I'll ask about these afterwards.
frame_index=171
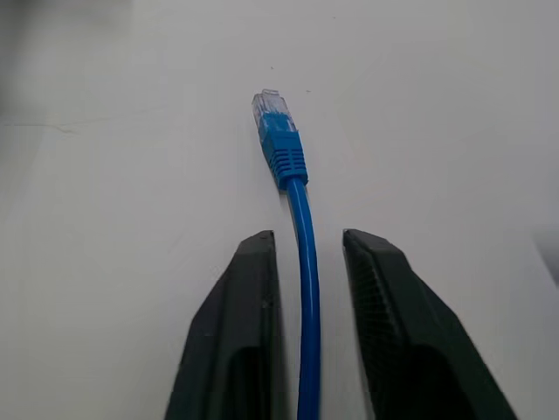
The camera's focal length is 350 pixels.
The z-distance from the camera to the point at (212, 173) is 118 mm.
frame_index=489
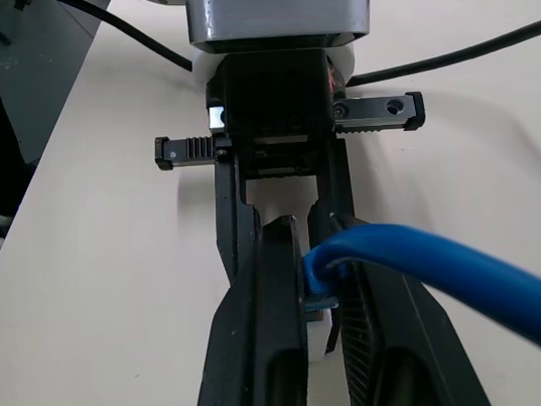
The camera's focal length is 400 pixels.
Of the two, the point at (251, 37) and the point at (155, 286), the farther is the point at (155, 286).
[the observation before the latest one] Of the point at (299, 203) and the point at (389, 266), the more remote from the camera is the point at (299, 203).
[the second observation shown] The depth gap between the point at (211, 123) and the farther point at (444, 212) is 57 mm.
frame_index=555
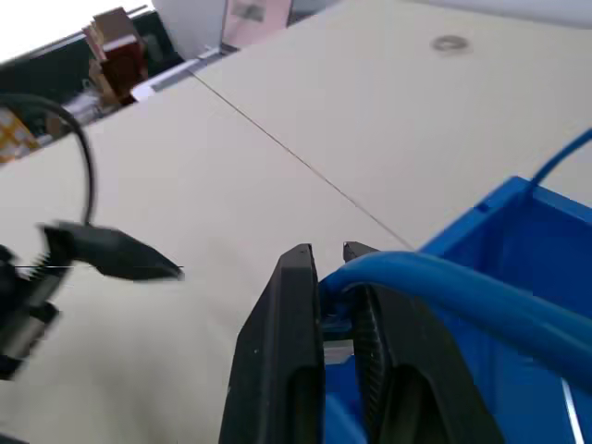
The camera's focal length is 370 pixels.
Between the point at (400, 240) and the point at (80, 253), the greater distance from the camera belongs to the point at (400, 240).
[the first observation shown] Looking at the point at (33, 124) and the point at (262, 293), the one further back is the point at (33, 124).
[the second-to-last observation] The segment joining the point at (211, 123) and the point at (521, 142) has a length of 167 mm.
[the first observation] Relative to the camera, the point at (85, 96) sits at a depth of 127 mm.
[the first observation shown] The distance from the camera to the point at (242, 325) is 63 mm.
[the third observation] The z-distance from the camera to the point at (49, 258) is 196 mm.
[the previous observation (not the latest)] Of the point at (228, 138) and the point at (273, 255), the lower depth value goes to the point at (273, 255).
